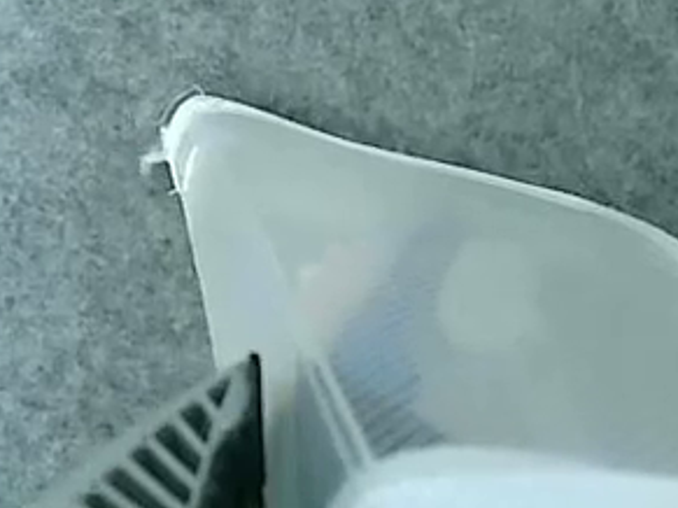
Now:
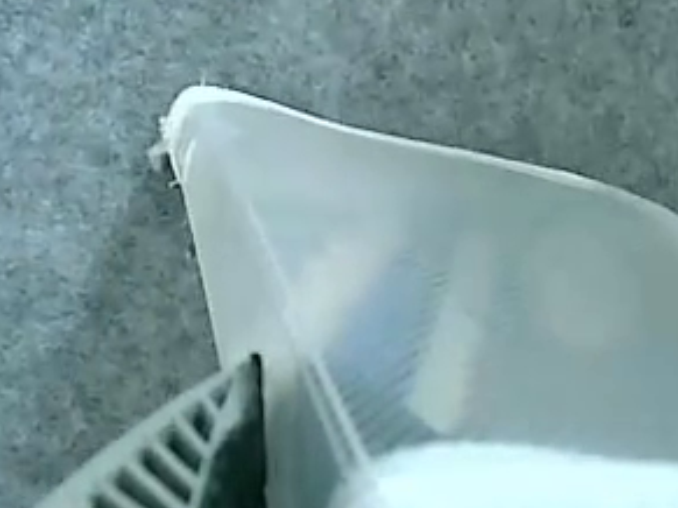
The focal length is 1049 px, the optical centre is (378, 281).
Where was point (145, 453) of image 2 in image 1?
on the gripper
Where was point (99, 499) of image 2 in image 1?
on the gripper
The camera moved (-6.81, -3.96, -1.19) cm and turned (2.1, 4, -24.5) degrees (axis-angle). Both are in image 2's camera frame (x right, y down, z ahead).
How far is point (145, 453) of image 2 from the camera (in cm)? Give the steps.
In image 1: it moves with the camera, so can't triangulate
Depth by eye ≈ 11.4 cm
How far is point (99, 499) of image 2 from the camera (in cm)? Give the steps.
In image 1: it moves with the camera, so can't triangulate
Depth by eye ≈ 10.5 cm
